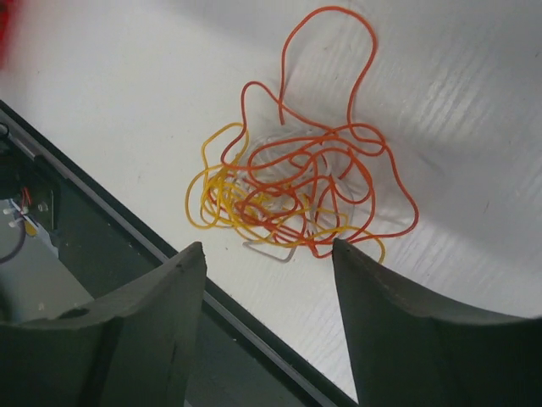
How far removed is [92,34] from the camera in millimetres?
296

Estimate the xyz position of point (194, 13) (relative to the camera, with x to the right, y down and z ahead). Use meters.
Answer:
(-0.054, -0.134, 0.227)

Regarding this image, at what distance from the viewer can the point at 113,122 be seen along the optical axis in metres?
0.313

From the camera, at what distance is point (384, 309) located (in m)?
0.084

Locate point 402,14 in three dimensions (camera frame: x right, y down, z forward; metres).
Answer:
(0.064, -0.094, 0.159)

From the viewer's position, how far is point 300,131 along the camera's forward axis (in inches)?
8.11

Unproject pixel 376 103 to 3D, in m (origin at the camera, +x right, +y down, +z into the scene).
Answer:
(0.056, -0.056, 0.176)

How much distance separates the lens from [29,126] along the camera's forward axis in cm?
41.8

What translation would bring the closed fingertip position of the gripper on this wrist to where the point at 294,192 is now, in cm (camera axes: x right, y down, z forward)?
(1.6, -2.8, 6.4)

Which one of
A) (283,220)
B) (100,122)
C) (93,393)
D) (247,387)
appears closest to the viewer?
(93,393)

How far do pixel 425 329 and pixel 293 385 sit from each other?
9.38 inches

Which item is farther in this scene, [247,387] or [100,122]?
[100,122]

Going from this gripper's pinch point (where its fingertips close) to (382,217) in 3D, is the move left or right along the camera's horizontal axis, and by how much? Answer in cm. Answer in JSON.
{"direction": "right", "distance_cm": 6.5}

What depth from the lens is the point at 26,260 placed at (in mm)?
547

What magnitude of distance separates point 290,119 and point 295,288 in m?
0.119

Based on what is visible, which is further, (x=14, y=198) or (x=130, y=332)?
(x=14, y=198)

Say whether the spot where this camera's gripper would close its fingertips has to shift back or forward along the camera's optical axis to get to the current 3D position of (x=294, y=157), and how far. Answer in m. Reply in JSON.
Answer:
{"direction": "forward", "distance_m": 0.063}

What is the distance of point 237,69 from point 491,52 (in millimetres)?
144

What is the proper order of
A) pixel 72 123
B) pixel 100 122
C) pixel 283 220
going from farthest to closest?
1. pixel 72 123
2. pixel 100 122
3. pixel 283 220

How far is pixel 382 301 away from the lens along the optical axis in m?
0.085

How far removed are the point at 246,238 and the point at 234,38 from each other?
14.0cm

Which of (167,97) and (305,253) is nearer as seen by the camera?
(305,253)

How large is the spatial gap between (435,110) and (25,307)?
739 millimetres

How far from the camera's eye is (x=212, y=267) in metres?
0.287

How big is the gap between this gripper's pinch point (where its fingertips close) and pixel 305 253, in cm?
8.3

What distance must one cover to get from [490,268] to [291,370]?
17.0 centimetres

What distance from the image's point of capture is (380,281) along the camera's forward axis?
0.094 metres
